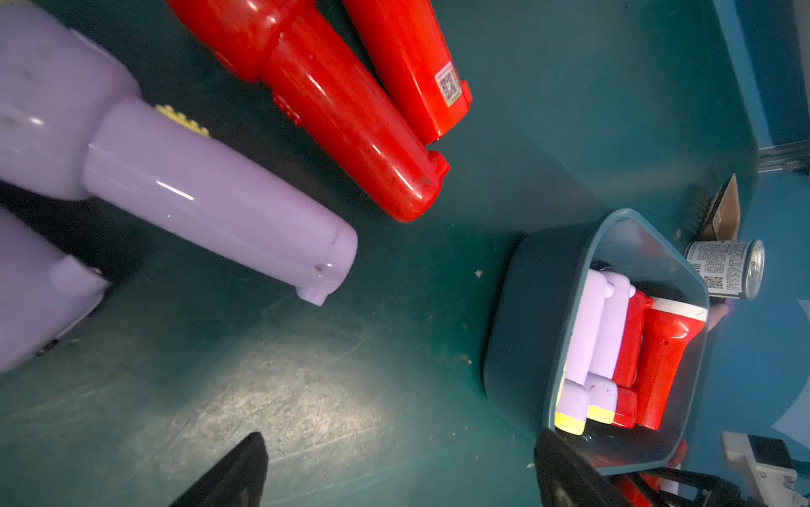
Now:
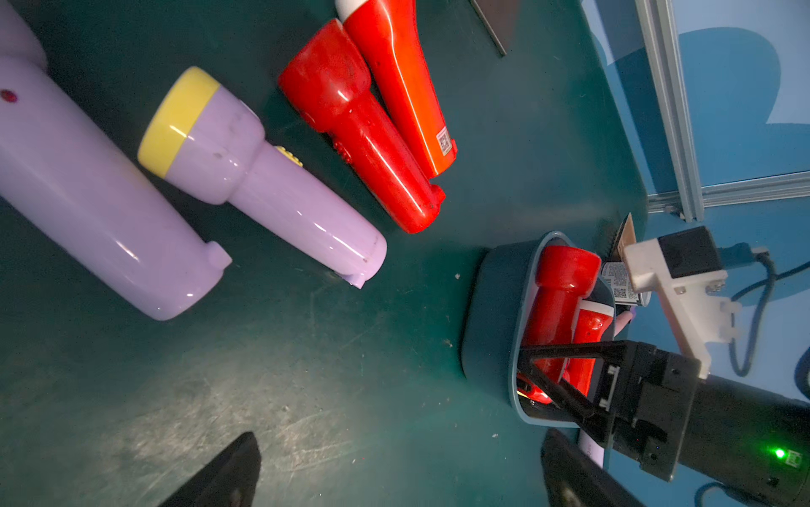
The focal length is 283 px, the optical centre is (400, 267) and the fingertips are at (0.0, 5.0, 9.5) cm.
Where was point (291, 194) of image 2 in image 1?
[179, 176]
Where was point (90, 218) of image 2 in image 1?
out of view
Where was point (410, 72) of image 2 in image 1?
out of view
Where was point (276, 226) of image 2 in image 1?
[171, 227]
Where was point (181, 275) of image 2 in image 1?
[9, 310]
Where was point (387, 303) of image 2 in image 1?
[376, 315]
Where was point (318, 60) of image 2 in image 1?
out of view
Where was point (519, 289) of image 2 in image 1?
[565, 290]
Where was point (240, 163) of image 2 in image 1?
[61, 132]
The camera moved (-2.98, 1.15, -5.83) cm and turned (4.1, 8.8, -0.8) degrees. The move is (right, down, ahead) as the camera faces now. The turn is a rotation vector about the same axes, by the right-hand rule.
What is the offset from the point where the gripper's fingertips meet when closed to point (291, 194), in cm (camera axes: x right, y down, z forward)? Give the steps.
Match in image 1: (179, 176)
Lens distortion: small
Without the rotation = (179, 176) rotated by (-4.1, -8.8, 0.8) degrees = (107, 183)
Disparity in x = 107 - 291 = -184 px
Pixels from centre = 107 - 400 = -293 px
Depth = (focal length * move right - pixels from centre * move ahead) / disparity = (283 * (-2.98) - (-293) * (-5.83)) / (-184) = (-843.34 - 1708.19) / (-184) = -2551.53 / (-184) = 13.9 cm
Right of the camera ~ -5.4 cm
Down from the camera ~ -3.4 cm
From the fingertips = (right, down, depth) - fingertips = (-5.4, -3.4, 13.9) - (0.0, 5.0, 9.5) = (-5.4, -8.4, 4.4) cm
Between the fingers? no
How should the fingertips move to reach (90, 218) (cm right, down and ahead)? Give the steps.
Match in image 1: out of view, so can't triangulate
Depth ~ 9.9 cm
Right of the camera = (x - centre x) * depth / focal length = (90 - 400) * 9.9 / 283 = -10.8 cm
Down from the camera = (y - centre y) * depth / focal length = (218 - 267) * 9.9 / 283 = -1.7 cm
From the fingertips = (right, down, depth) - fingertips = (-10.8, -1.7, 9.9) - (0.0, 5.0, 9.5) = (-10.8, -6.7, 0.4) cm
Between the fingers? no
